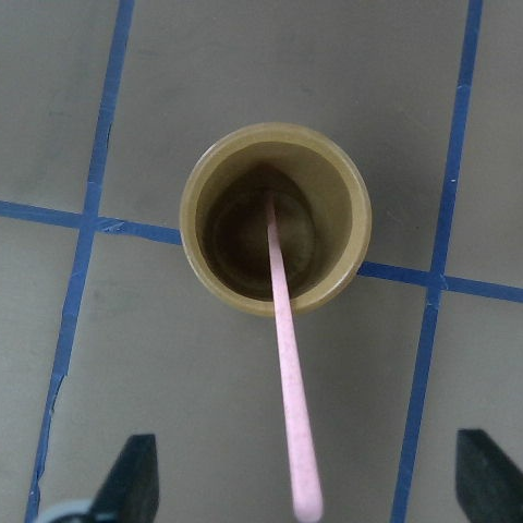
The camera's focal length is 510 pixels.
(1) fingertips to the cup @ (x=289, y=160), forward component along the gripper's pointing direction only? Report lengths in inches.
Solution: about 3.9 inches
(2) How far away from the viewer does the pink chopstick sit? Report lengths in inches.
Solution: about 5.1 inches
(3) Verify: TCP axis passes within 2 inches of the cup @ (x=289, y=160).
Solution: no
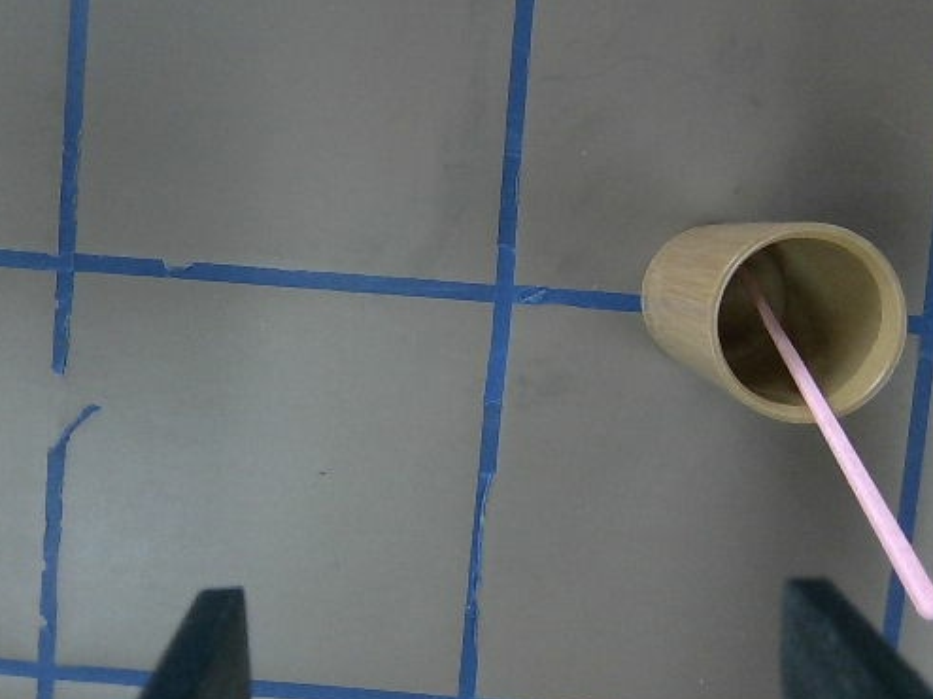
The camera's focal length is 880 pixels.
(4) fingertips to the pink chopstick, forward component along the gripper's pointing direction only? Report lengths in inches.
Solution: about 4.9 inches
(5) How far away from the viewer does the cup sit? Report lengths in inches.
Solution: about 16.2 inches
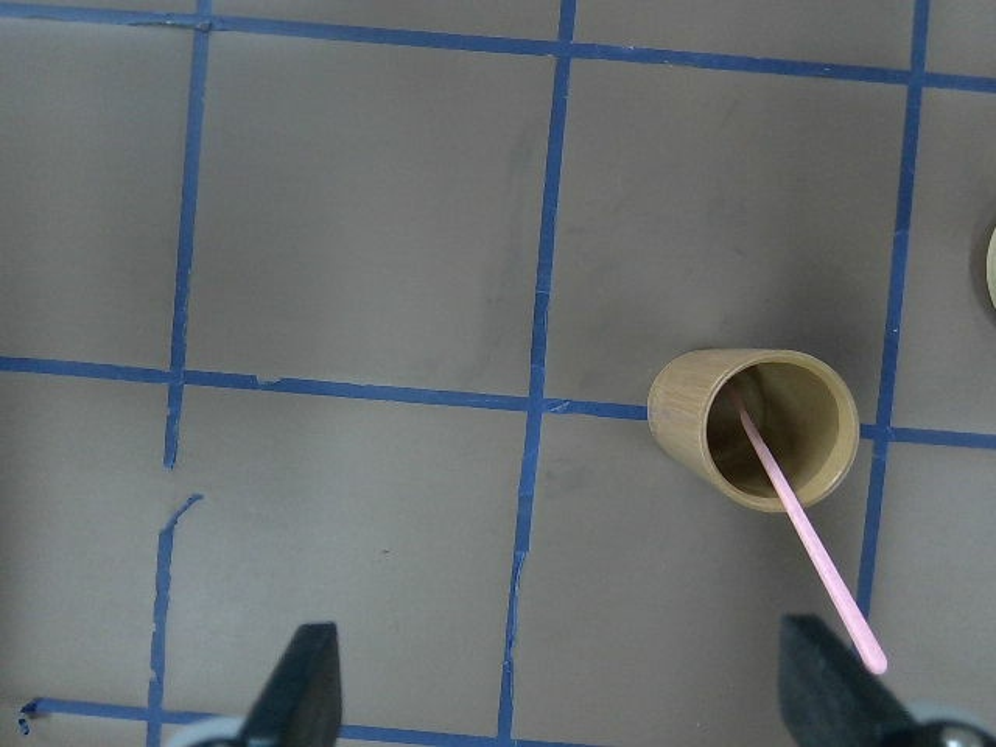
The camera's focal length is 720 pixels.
(6) fingertips to the pink chopstick, forward component along the gripper's pointing direction only? Report lengths in inches.
Solution: about 5.0 inches
(7) How far away from the viewer does the cup sit? Report lengths in inches.
Solution: about 16.5 inches
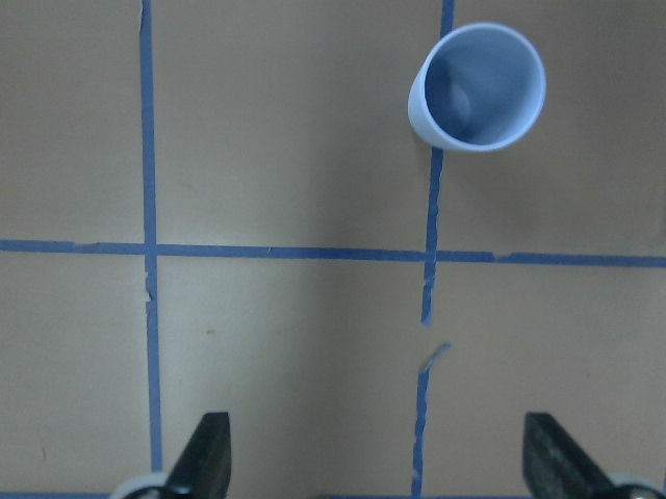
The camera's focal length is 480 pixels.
(8) fingertips to the cup, forward component along the gripper's pointing direction only? Report lengths in inches.
Solution: about 10.1 inches
